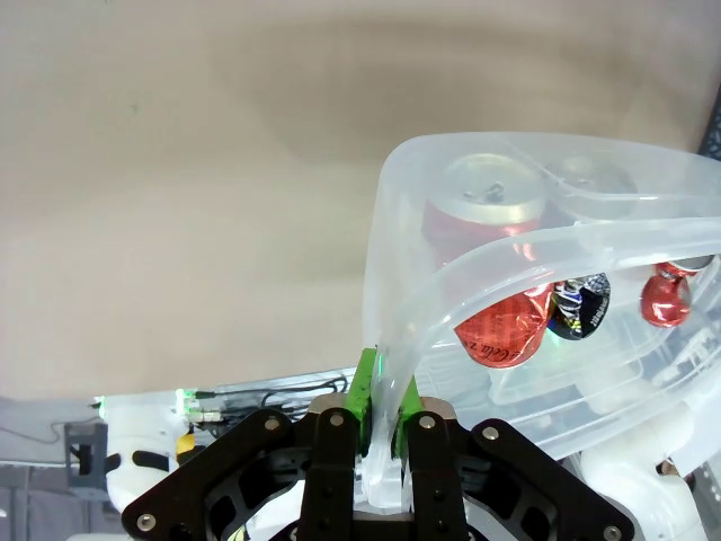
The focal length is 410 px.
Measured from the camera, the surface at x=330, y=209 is 31.8 cm away.
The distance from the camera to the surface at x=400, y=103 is 26.7 cm.
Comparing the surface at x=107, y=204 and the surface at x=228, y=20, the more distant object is the surface at x=107, y=204.
